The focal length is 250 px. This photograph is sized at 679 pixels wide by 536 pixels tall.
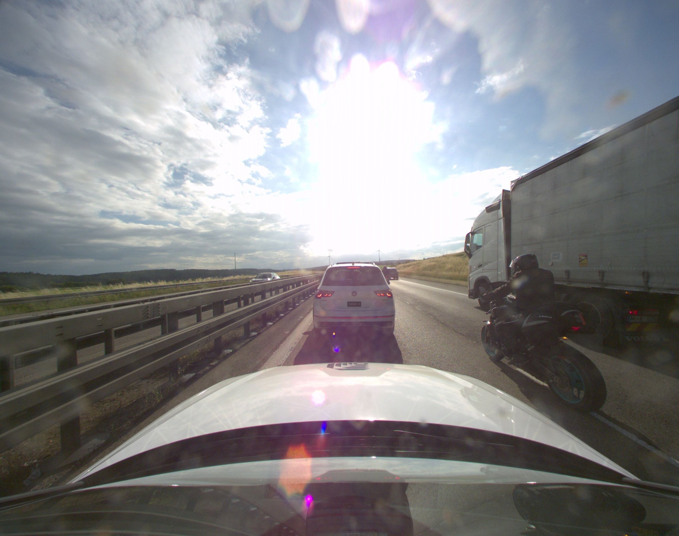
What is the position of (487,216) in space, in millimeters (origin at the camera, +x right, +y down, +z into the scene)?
(4966, -1700, 8795)

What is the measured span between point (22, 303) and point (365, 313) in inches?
709

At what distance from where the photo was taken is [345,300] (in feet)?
16.9

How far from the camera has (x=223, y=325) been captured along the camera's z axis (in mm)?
4438

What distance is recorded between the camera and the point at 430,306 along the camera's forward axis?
972cm

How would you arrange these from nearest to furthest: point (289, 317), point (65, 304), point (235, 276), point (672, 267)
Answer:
point (672, 267) → point (289, 317) → point (65, 304) → point (235, 276)

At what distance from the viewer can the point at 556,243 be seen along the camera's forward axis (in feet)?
18.8

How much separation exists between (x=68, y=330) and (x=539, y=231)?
27.4 ft

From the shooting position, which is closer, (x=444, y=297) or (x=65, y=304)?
(x=444, y=297)

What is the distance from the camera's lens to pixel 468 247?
936cm

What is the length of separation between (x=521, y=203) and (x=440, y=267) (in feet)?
155

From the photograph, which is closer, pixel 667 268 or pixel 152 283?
pixel 667 268

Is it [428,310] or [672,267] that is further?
[428,310]

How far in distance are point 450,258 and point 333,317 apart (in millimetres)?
60355

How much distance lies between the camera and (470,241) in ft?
30.9

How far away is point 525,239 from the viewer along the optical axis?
672 cm

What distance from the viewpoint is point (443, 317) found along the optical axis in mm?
7514

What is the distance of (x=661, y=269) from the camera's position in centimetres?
386

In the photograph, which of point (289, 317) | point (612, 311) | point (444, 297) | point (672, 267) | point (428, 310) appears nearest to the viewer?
point (612, 311)

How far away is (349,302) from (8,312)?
57.5 ft

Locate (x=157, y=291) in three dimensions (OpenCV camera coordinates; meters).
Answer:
(-15.60, 2.05, 21.16)

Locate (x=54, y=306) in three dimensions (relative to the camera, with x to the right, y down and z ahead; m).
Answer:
(-15.78, 2.15, 13.84)

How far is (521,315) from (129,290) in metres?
23.9
